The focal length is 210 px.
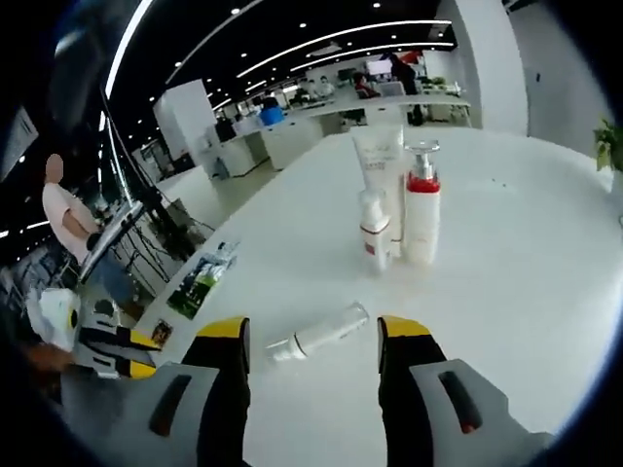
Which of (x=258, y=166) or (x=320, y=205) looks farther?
(x=258, y=166)

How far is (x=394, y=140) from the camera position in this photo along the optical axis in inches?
7.35

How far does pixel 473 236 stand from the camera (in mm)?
255

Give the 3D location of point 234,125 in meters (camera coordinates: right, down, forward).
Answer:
(-1.341, -1.758, 3.005)

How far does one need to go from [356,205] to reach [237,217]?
13.00 inches

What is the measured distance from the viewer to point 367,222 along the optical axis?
22.1cm

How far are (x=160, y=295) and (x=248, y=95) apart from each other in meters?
6.076

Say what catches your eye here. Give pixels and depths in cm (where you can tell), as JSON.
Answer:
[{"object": "bench", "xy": [506, 253]}, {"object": "clear spray bottle", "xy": [319, 333]}, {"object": "upright trio", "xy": [397, 206], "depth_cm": 23.1}]

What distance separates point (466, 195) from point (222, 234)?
22.77 inches

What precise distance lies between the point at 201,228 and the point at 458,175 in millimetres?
2039

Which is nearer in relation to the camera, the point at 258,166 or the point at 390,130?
the point at 390,130

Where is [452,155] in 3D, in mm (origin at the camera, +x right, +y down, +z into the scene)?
(419, -223, 488)

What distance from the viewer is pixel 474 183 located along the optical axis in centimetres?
35.6

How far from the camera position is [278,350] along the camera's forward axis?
0.197 meters

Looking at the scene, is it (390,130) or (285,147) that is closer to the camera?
(390,130)

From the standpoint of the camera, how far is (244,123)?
9.711 feet

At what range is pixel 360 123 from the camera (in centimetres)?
323.9

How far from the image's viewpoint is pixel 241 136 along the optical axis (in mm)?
2999
